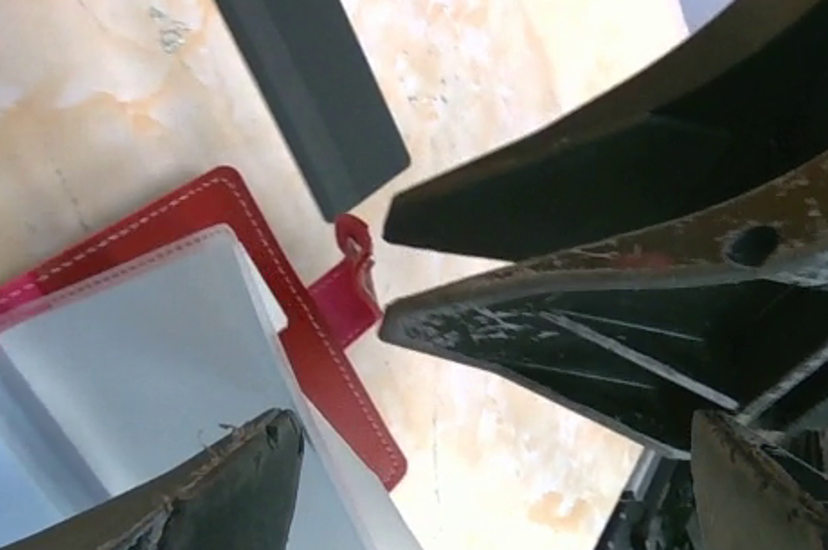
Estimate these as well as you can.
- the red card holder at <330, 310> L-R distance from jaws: Left 5 cm
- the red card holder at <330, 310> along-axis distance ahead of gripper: 8 cm
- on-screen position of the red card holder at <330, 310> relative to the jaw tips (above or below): Above
